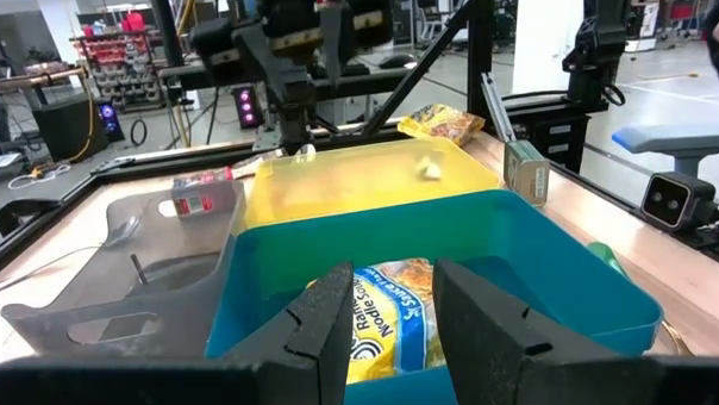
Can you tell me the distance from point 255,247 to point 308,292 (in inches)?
10.85

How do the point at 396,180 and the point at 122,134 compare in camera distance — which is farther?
the point at 122,134

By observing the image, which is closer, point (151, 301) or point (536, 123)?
point (151, 301)

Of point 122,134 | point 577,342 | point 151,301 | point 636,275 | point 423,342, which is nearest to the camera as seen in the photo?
point 577,342

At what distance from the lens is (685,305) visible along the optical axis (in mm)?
296

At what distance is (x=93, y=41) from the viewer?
159.77 inches

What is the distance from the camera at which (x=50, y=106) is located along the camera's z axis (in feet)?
11.25

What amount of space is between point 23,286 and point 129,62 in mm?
4699

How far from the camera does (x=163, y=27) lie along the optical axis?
3.649 ft

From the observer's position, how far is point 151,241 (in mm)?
421

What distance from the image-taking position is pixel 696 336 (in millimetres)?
268

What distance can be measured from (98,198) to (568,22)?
3.26m

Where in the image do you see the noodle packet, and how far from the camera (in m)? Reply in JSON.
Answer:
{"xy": [383, 329], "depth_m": 0.230}

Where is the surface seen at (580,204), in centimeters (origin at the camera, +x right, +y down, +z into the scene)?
(26.2, 0.2, 45.6)

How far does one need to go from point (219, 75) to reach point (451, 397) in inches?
13.41

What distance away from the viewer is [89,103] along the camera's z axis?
3553mm

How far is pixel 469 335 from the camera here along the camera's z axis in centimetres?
7.8

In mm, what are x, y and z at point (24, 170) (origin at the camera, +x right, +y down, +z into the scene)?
(-3075, -289, 3495)
